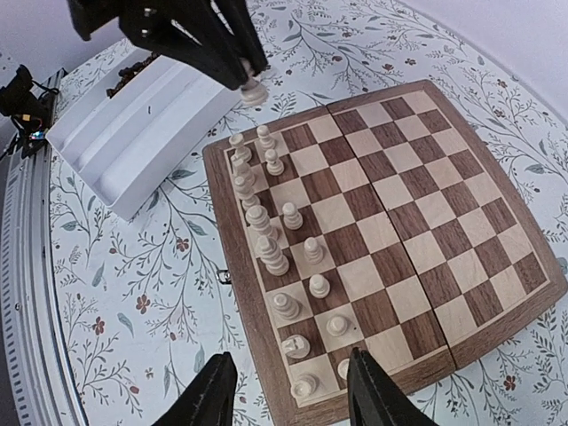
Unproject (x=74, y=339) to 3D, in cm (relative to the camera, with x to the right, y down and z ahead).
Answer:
(-23.2, 14.2, 25.8)

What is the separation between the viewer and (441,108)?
29.8cm

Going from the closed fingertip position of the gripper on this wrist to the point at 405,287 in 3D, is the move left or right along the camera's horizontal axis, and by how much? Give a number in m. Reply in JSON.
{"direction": "right", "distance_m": 0.092}

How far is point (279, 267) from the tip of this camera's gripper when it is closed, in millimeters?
142

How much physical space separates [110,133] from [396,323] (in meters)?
0.441

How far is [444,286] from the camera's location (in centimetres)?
21.4

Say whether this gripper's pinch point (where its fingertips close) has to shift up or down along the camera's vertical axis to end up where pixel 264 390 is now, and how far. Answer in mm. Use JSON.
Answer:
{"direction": "down", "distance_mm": 82}

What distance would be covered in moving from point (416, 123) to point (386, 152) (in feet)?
0.183

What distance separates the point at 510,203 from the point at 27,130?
739 millimetres

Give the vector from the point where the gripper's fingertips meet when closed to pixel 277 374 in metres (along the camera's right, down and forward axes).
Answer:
(-0.007, 0.070, 0.111)

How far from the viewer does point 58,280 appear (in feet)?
0.968

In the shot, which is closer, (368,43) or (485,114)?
(485,114)

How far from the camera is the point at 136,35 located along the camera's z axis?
0.138 meters

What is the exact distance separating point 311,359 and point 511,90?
44.0 cm

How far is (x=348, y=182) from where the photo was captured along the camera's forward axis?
26.9 cm

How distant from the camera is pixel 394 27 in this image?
16.76 inches

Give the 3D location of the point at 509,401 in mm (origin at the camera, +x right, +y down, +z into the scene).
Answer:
(196, 167, 177)

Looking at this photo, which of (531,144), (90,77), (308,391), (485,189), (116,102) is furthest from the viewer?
(90,77)

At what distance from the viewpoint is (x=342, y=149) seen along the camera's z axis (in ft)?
0.940

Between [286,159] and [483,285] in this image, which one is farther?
[286,159]

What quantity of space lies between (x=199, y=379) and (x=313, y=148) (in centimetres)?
24.9

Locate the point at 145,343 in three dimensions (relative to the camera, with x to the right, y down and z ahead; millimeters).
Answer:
(-134, 127, 250)

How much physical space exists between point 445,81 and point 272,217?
30.8cm

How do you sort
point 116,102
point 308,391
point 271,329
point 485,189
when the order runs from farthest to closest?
point 116,102 → point 485,189 → point 271,329 → point 308,391

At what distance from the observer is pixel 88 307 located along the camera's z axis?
0.274m

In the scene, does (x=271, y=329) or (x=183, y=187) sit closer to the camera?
(x=271, y=329)

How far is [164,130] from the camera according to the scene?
372mm
